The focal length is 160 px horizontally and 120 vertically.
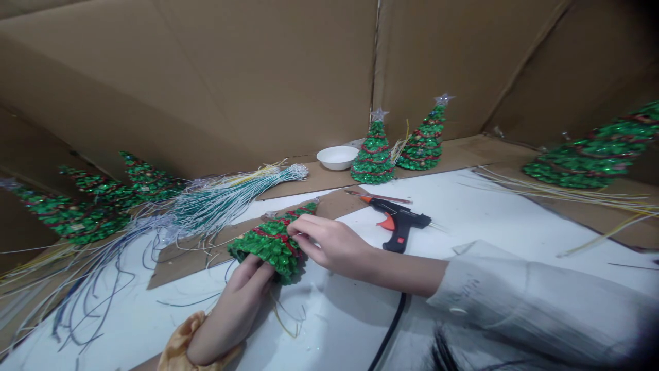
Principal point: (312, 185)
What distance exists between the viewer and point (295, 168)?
0.43 metres

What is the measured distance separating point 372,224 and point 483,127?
22.27 inches

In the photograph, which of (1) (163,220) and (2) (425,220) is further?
(1) (163,220)

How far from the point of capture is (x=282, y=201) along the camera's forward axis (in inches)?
15.18

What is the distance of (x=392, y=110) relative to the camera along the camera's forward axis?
0.42 meters

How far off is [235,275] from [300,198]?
0.23 m

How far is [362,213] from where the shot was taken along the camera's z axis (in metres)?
0.32

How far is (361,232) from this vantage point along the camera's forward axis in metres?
0.28

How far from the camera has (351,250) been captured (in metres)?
0.17

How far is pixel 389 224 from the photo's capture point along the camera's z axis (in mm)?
275

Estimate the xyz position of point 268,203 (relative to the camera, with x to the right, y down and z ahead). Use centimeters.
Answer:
(-10.5, 5.8, 38.8)

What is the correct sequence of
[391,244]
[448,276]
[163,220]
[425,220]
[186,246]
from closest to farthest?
1. [448,276]
2. [391,244]
3. [425,220]
4. [186,246]
5. [163,220]

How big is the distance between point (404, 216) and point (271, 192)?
0.30m

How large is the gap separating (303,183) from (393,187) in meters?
0.21

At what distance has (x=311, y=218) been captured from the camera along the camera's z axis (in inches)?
8.03

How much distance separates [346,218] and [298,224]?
14.3 centimetres

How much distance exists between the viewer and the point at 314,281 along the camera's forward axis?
226 mm

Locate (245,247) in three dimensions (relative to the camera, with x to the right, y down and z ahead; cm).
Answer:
(-7.7, 9.5, 18.7)

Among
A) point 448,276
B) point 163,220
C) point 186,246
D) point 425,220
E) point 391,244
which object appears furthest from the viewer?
point 163,220

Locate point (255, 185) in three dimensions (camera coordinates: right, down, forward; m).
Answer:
(-0.146, 0.000, 0.415)

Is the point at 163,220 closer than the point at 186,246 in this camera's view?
No

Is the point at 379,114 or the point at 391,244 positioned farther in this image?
the point at 379,114

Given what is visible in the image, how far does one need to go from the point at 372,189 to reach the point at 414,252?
0.18 metres
